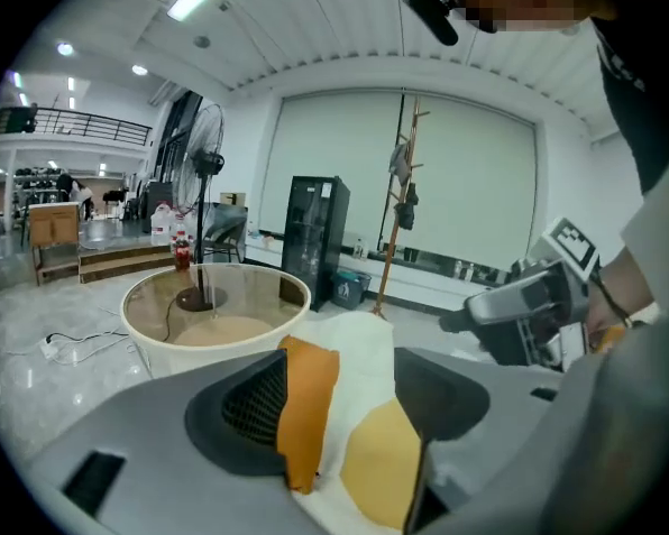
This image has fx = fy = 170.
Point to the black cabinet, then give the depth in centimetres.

column 317, row 237, 123 centimeters

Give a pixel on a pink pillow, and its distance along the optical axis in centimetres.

not in frame

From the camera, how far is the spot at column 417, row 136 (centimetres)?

147 centimeters

